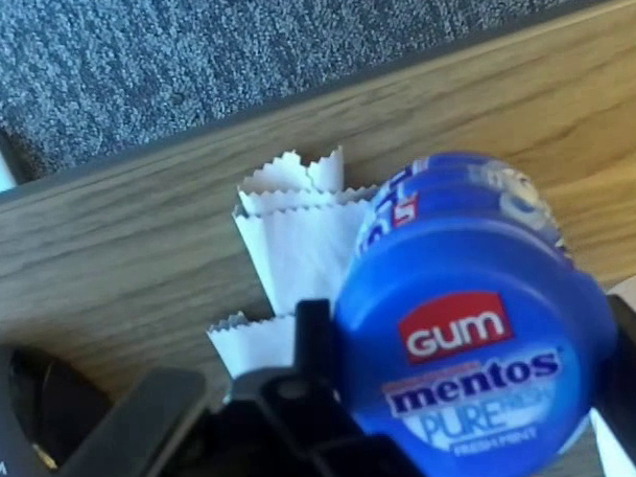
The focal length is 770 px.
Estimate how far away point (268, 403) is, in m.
0.12
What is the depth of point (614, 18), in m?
0.22
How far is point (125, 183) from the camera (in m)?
0.25
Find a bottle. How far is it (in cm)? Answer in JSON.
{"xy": [471, 313], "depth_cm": 13.9}
